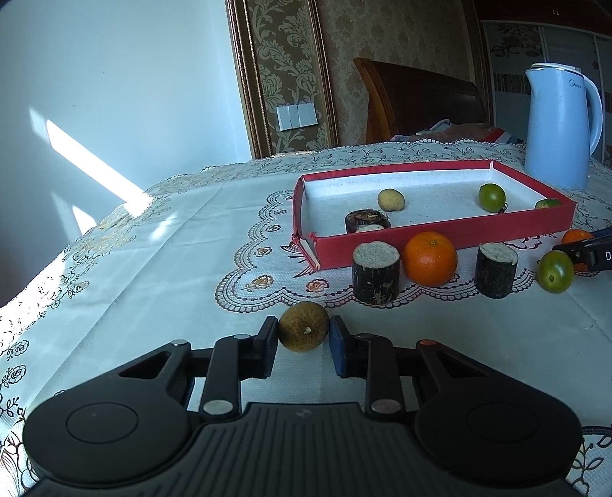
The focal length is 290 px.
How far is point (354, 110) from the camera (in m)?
1.200
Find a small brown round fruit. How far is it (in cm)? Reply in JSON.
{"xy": [305, 323], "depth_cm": 14.3}
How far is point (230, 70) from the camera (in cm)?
77.4
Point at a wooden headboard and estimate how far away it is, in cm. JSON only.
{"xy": [409, 99], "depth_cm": 127.3}
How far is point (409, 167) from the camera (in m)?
0.377
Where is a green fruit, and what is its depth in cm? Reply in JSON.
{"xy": [492, 195], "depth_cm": 26.8}
